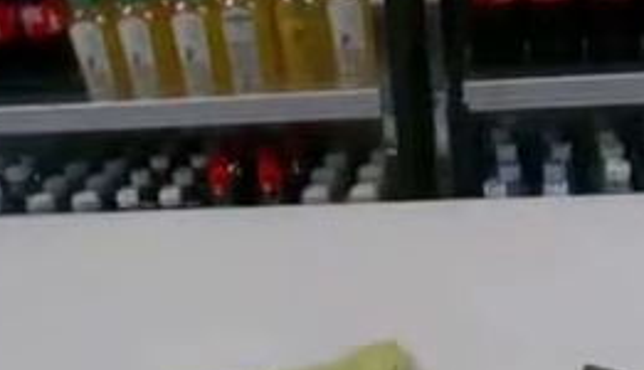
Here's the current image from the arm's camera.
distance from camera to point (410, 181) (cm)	100.8
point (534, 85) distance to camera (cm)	101.0
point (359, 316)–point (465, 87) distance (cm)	61.5
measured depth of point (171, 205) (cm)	121.9
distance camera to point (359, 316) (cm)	46.0
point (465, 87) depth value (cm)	102.1
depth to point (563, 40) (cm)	102.0
